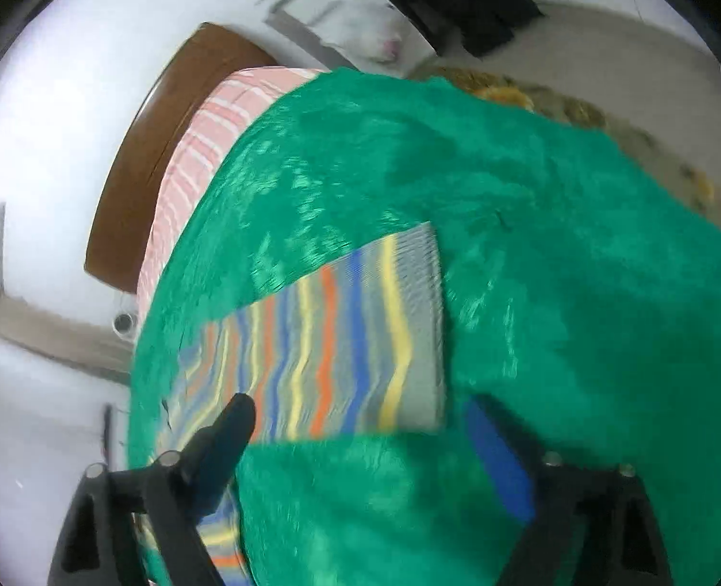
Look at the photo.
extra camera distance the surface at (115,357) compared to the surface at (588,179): 1684 mm
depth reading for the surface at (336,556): 122 mm
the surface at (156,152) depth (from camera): 1193 mm
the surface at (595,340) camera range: 90 mm
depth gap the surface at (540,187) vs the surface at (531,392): 54 mm
